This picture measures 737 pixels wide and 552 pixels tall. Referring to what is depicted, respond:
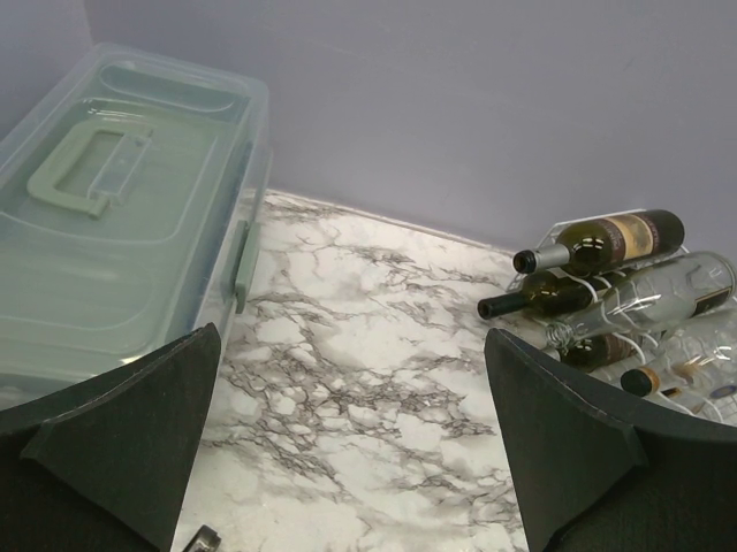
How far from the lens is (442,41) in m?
0.546

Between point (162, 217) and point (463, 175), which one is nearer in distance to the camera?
point (162, 217)

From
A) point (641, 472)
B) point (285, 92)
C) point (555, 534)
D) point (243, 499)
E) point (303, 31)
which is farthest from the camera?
point (285, 92)

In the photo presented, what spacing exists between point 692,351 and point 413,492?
349 millimetres

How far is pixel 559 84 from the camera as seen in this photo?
57.2cm

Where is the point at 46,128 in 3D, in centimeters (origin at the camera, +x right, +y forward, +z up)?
(-28.0, 38.3, 13.2)

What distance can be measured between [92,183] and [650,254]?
641 millimetres

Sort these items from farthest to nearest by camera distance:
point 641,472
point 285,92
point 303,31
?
1. point 285,92
2. point 303,31
3. point 641,472

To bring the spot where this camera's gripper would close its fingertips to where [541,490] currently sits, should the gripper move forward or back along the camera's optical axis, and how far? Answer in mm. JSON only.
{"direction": "back", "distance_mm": 47}

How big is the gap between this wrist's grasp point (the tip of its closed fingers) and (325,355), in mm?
418

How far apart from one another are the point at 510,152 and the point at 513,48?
5.73 inches

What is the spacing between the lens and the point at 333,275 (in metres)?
0.642

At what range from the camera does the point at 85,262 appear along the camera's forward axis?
314 millimetres

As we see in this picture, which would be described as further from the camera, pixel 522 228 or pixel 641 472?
pixel 522 228

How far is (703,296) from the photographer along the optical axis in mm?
550

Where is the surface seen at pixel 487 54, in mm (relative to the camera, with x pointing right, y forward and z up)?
(142, 552, 280)

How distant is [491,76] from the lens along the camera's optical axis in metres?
0.572

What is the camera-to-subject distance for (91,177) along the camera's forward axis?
1.186 feet

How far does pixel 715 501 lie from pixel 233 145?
470 millimetres

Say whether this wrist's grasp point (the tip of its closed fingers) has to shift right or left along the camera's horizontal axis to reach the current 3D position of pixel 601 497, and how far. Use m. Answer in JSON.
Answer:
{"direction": "right", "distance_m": 0.045}

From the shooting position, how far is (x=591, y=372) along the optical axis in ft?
1.978

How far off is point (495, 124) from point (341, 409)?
0.431 m

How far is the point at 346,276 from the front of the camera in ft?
2.121

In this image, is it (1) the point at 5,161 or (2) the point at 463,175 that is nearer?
(1) the point at 5,161

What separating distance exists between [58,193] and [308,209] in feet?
1.310

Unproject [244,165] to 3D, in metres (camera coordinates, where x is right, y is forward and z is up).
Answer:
(-0.128, 0.452, 0.117)

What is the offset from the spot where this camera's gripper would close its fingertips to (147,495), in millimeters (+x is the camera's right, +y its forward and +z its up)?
(-45, -46, -30)
